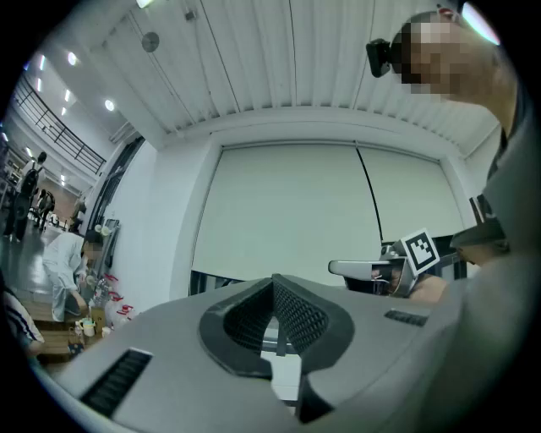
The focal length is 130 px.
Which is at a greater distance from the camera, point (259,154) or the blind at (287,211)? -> Point (259,154) lies farther out.
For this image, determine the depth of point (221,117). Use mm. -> Around 1341 mm.
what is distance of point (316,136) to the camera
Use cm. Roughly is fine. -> 128 cm or so.
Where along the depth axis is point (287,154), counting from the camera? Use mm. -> About 1312 mm.
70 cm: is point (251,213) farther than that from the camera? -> yes
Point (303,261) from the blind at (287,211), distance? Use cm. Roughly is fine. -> Close to 44 cm.
